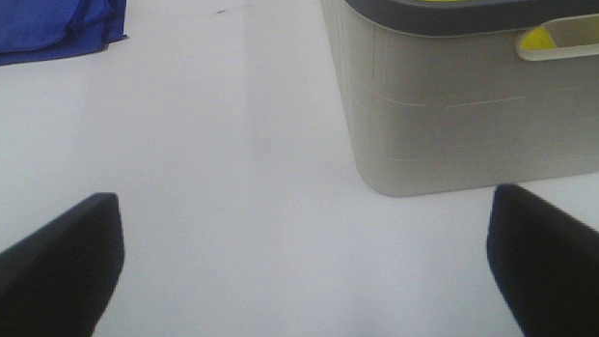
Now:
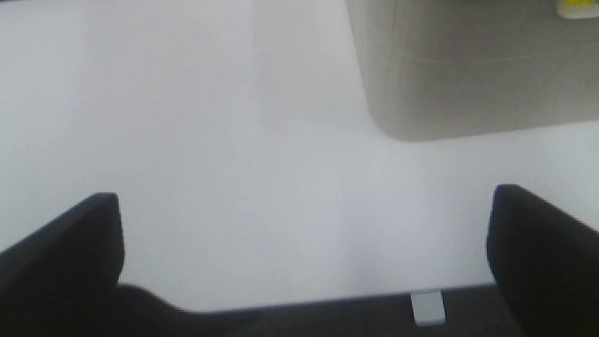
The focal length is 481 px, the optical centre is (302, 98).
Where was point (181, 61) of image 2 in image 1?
[177, 116]
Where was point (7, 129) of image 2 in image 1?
[3, 183]
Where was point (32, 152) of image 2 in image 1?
[26, 205]
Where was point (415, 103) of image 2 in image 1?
[400, 148]
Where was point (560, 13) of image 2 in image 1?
[521, 54]
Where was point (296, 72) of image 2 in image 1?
[288, 126]
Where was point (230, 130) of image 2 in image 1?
[222, 182]
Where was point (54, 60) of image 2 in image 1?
[54, 117]
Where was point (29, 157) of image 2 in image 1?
[22, 210]
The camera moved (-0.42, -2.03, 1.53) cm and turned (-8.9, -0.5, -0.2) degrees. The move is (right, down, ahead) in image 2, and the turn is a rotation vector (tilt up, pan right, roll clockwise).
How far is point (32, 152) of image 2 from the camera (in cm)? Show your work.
Match in image 1: (26, 205)
Lens distortion: small
Corrected for the turn = (26, 205) rotated by (8.9, 0.5, 0.2) degrees = (37, 127)
Disparity in y = 127 - 152 = -25 px
Pixels from centre = 127 - 98 = 29 px
Depth = (focal length × move down - pixels from centre × move ahead) / disparity = (481 × (-2.03) - 29 × 1.53) / (-25) = (-976.43 - 44.37) / (-25) = -1020.8 / (-25) = 40.8 cm
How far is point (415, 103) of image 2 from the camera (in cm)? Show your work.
Match in image 1: (400, 148)
Lens distortion: small
Corrected for the turn = (400, 148) rotated by (8.9, 0.5, 0.2) degrees = (404, 73)
Disparity in y = 73 - 103 = -30 px
Pixels from centre = 73 - 98 = -25 px
Depth = (focal length × move down - pixels from centre × move ahead) / disparity = (481 × (-2.03) - (-25) × 1.53) / (-30) = (-976.43 - (-38.25)) / (-30) = -938.18 / (-30) = 31.3 cm
